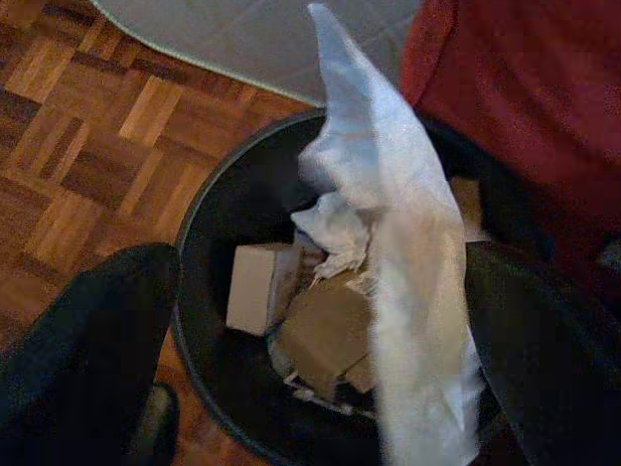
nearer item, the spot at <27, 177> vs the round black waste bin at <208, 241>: The round black waste bin at <208, 241>
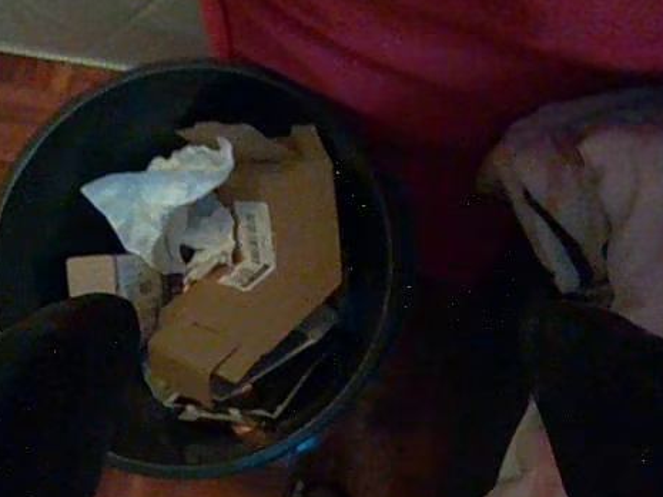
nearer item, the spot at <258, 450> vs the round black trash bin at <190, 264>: The spot at <258, 450>
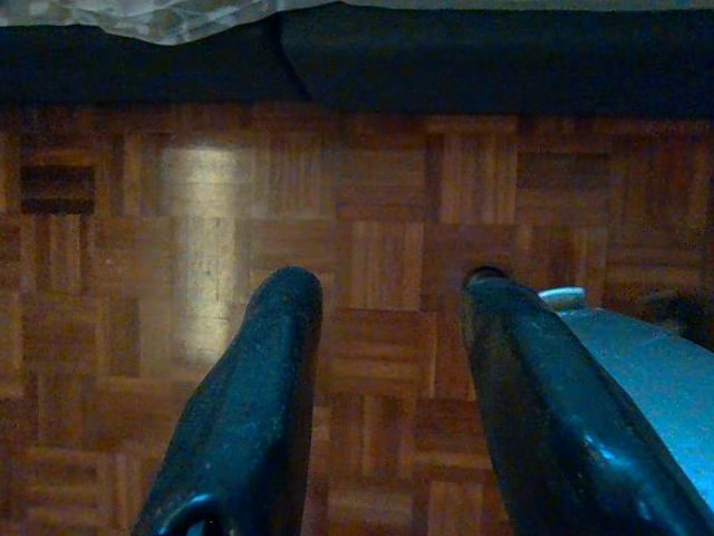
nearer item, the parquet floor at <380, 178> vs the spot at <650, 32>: The spot at <650, 32>
